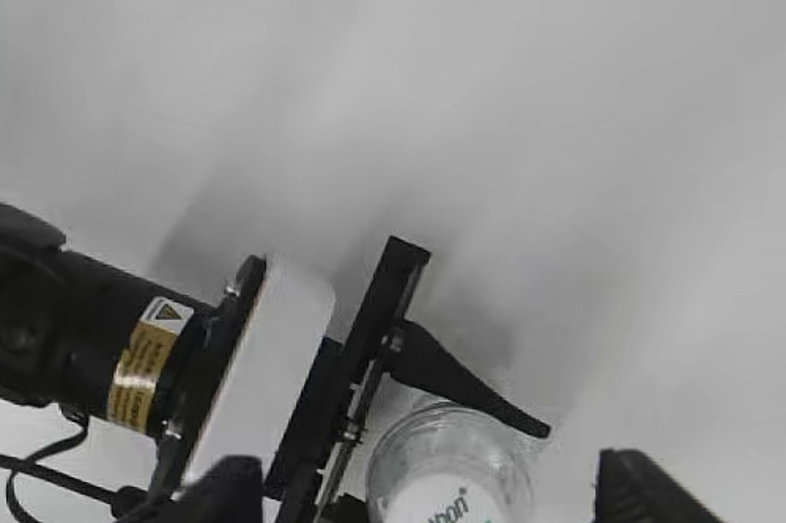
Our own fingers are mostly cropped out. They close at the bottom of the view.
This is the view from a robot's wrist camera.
Query: Is the gripper's aim off the white cap near (446, 520) by no more than 4cm?
A) Yes
B) No
Result: B
Query: How far is the bottle near (449, 489) from the end of the gripper fingers?
A) 9.1cm
B) 18.5cm
Result: A
